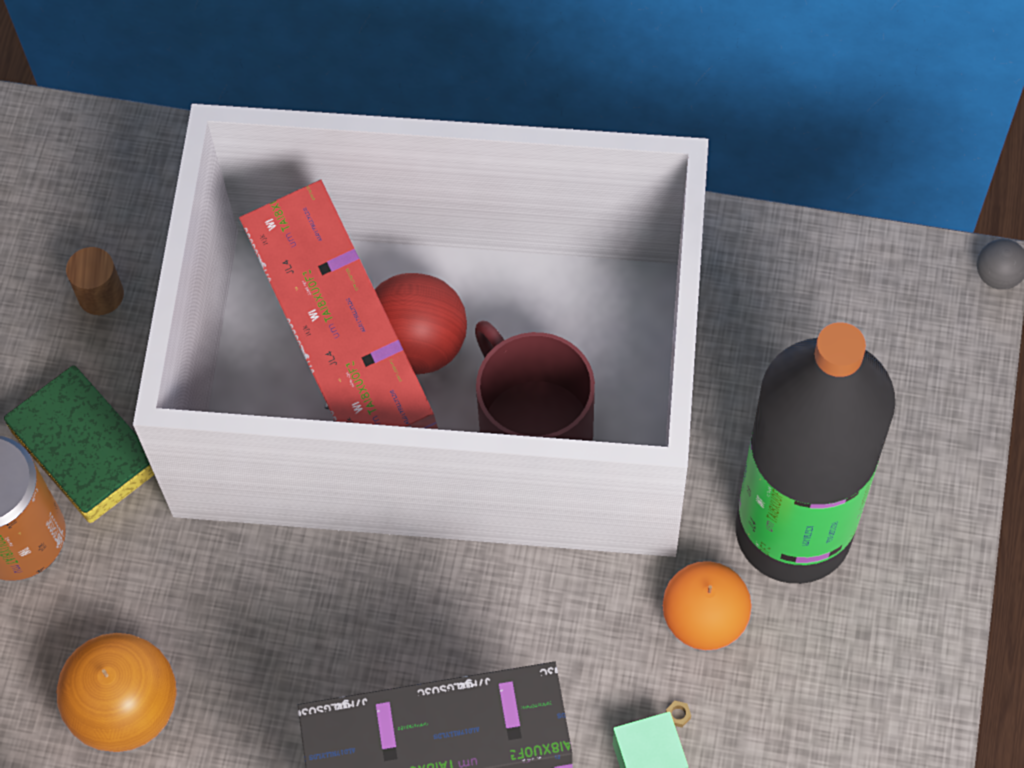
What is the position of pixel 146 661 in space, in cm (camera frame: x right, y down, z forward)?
(-25.6, 19.5, 153.2)

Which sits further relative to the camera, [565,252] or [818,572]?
[565,252]

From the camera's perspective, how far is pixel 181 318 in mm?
1565

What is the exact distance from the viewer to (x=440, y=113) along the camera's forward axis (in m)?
2.334

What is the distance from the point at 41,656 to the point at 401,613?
266 millimetres

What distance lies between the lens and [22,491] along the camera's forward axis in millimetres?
1545

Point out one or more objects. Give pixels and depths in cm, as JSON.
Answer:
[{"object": "nut", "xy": [684, 709], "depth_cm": 157.3}, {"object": "sponge", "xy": [81, 443], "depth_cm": 165.2}]

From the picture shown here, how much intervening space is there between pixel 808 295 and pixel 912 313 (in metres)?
0.082

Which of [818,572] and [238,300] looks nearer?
[818,572]

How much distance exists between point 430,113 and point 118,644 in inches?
37.40

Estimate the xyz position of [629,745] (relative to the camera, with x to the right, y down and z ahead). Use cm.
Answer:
(8.2, 25.3, 152.7)

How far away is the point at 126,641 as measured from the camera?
1541mm

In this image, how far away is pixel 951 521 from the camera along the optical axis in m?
1.637

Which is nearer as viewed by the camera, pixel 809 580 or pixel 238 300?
pixel 809 580

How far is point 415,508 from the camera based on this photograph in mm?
1591

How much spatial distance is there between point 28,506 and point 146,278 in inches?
10.37

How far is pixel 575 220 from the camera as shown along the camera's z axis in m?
1.685

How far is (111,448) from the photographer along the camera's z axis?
5.411 feet
